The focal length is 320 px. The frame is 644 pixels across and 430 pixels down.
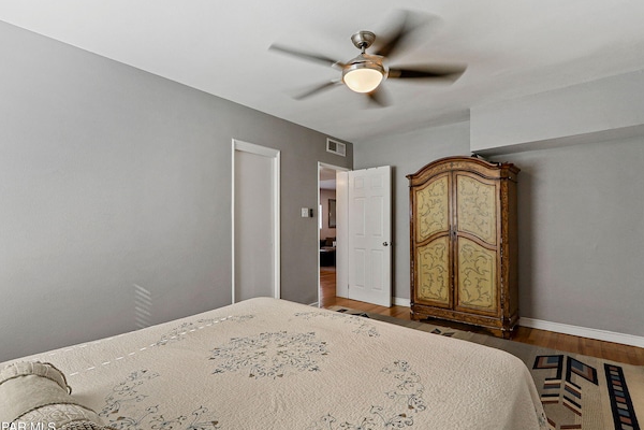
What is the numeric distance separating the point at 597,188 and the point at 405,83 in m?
2.28

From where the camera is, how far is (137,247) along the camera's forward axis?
2695 mm

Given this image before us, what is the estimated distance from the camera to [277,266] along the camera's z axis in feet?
12.9

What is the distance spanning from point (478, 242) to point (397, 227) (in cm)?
133

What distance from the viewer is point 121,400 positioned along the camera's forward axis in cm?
103

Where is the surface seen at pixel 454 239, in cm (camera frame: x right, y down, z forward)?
(149, 27, 364)

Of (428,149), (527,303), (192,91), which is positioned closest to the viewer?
(192,91)

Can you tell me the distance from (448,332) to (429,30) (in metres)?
2.87

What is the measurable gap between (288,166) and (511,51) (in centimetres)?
255

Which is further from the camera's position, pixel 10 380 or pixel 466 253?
pixel 466 253

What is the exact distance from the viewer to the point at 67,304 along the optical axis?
7.59 ft

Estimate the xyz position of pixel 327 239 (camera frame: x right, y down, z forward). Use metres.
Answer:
(0.18, 0.72, 9.56)

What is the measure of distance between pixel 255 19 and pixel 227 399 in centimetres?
211

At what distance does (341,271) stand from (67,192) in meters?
3.66

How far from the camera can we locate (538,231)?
363 cm

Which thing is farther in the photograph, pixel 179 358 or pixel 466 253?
pixel 466 253

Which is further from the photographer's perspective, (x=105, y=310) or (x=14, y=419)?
(x=105, y=310)

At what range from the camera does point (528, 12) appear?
200 cm

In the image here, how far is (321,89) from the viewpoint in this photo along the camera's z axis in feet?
9.43

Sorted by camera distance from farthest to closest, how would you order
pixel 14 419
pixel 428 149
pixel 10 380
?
pixel 428 149, pixel 10 380, pixel 14 419

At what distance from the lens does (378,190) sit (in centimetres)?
467

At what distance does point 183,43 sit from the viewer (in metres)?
2.37

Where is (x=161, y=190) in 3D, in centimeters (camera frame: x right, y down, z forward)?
(-141, -21, 286)
